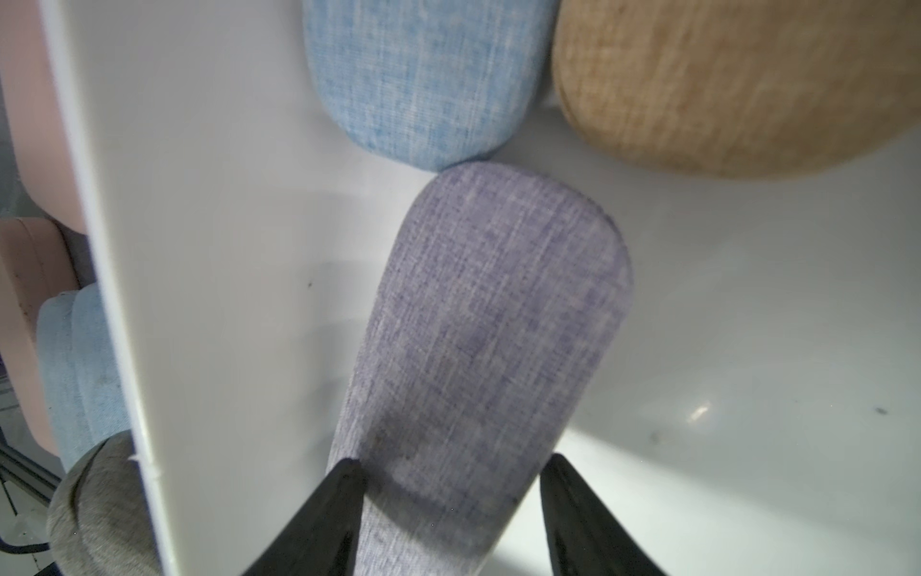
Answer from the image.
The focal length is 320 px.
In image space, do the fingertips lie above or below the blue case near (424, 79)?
Below.
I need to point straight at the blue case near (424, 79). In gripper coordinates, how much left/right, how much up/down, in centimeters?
0.7 centimeters left, 9.4 centimeters up.
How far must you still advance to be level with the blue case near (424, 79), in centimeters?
1.7 centimeters.
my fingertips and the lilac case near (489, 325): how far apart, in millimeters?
49 millimeters.
